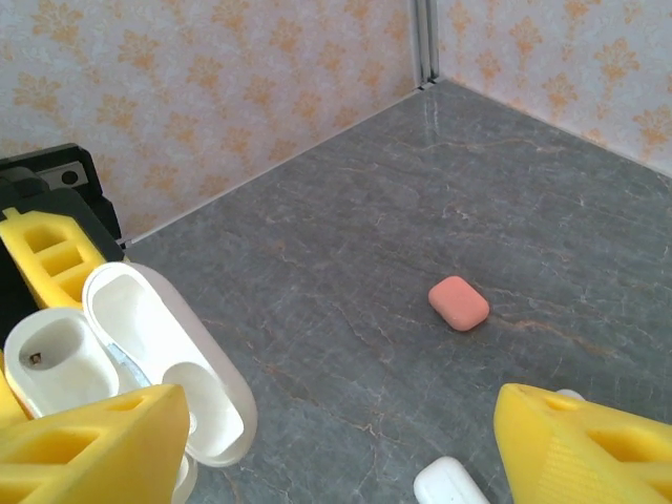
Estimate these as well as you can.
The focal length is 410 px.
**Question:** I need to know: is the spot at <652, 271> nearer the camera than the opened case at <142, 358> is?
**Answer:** no

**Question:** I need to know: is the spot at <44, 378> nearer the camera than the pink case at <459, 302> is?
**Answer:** yes

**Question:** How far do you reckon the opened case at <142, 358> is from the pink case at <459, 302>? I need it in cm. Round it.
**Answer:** about 36 centimeters

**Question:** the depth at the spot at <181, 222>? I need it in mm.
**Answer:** about 650 millimeters

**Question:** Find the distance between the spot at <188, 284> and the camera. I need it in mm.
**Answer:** about 552 millimeters

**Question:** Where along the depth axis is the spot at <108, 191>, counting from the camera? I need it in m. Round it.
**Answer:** about 0.66 meters

